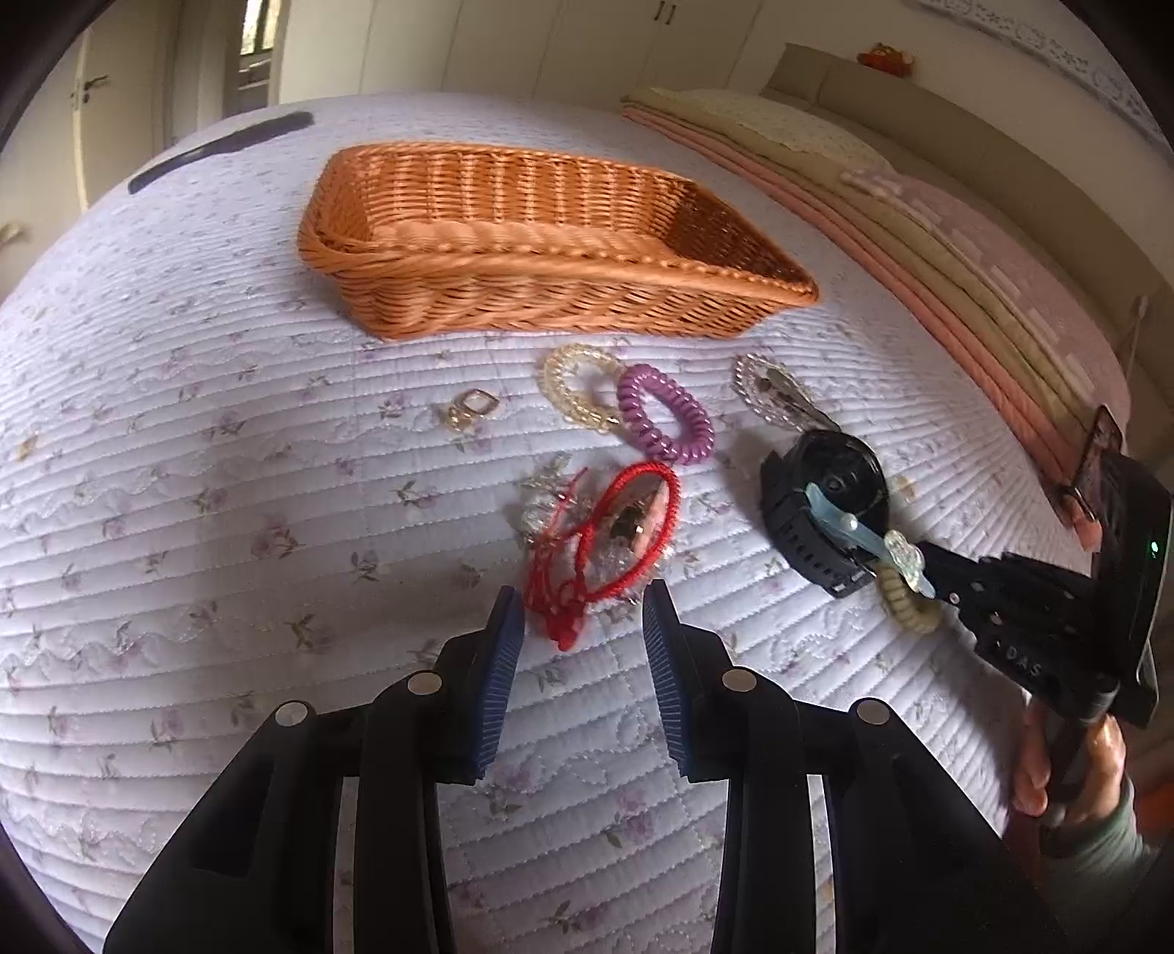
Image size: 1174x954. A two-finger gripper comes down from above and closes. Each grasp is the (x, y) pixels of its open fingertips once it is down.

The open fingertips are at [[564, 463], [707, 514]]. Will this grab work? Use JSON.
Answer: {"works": true}

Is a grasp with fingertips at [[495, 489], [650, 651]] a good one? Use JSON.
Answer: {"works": false, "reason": "misses"}

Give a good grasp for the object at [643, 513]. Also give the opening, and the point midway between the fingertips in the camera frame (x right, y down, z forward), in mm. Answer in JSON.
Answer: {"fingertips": [[573, 446], [711, 589]], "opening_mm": 76, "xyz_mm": [20, 11, 166]}

